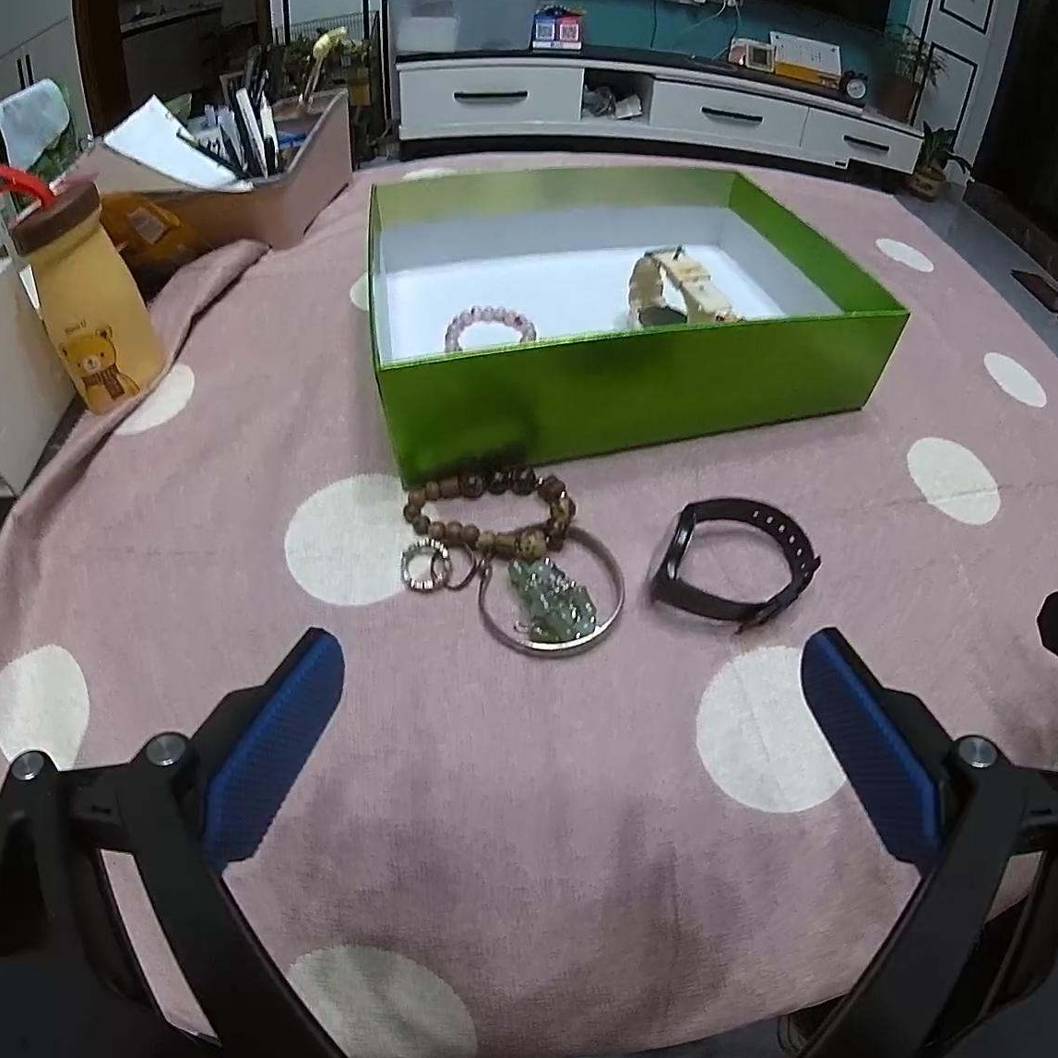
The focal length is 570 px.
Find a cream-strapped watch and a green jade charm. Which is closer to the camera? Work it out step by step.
Cream-strapped watch: pixel (683, 279), depth ≈ 28.7 cm
Green jade charm: pixel (557, 606), depth ≈ 21.1 cm
Comparison: 21.1 < 28.7
Closer to the camera: green jade charm
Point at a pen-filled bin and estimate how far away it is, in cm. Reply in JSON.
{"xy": [267, 190], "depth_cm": 36.3}
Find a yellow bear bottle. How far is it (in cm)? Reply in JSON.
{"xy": [95, 318], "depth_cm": 23.7}
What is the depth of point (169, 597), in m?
0.205
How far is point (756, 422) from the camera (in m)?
0.295
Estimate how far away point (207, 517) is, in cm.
23.5
